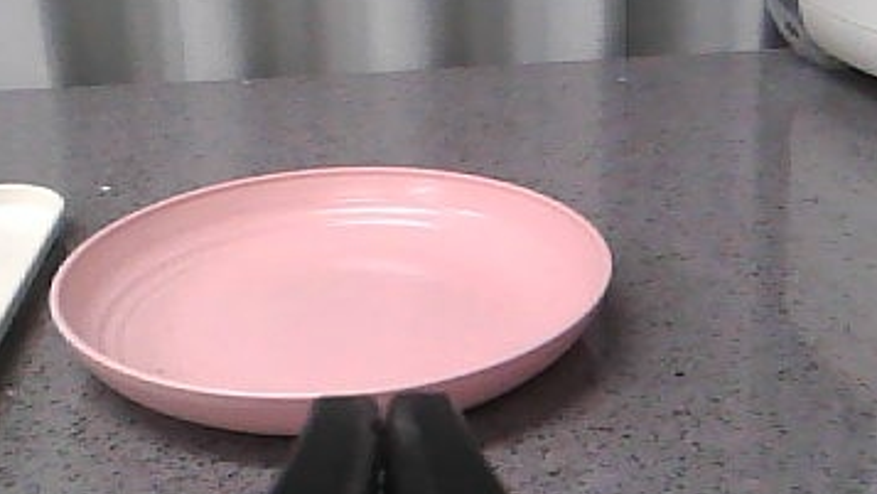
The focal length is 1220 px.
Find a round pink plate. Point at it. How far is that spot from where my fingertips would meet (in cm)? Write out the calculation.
Where the fingertips would meet: pixel (385, 488), depth ≈ 12.0 cm
Round pink plate: pixel (234, 303), depth ≈ 45.0 cm
Ahead = object depth − fingertip depth = 45.0 − 12.0 = 33.0 cm
Right of the fingertips ≈ -5.5 cm
Down from the fingertips ≈ 1.4 cm
Straight-line distance = √(ahead² + right² + down²) = √(33.0² + (-5.5)² + 1.4²) = 33.5 cm
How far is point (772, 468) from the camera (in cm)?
34.7
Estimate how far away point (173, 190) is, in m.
0.589
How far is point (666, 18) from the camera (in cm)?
83.5
